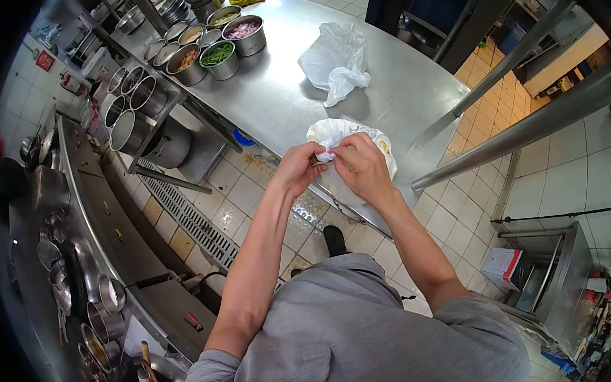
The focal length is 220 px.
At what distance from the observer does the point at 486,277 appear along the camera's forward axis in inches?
44.70

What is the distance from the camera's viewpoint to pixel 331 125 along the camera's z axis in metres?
0.475

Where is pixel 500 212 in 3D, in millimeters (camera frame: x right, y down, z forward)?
(1434, 147, 1133)

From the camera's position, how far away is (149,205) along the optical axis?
1.470 meters

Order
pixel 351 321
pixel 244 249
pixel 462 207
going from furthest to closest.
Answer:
1. pixel 462 207
2. pixel 244 249
3. pixel 351 321

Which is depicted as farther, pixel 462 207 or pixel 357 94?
pixel 462 207

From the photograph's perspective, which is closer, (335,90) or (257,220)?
(257,220)

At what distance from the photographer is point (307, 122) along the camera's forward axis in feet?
1.864

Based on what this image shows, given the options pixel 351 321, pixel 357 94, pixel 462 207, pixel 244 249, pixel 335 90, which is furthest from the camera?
pixel 462 207

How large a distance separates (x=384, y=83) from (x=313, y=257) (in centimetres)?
108.6

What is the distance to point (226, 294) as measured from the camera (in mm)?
317

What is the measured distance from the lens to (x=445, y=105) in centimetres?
54.4

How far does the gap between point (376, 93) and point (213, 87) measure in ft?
1.729

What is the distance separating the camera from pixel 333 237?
1.333 m

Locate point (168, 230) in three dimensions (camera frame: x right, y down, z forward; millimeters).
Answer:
(-1049, 289, 1419)

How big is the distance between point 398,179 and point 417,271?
26.2cm

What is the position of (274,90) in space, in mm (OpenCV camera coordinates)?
(-96, -298, 599)

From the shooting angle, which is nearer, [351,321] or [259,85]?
[351,321]

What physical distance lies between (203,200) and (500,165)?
2.351m

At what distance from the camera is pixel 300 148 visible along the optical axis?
37.1cm

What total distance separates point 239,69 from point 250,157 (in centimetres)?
87.0

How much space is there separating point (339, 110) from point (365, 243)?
968 millimetres

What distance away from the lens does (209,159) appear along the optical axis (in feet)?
4.331
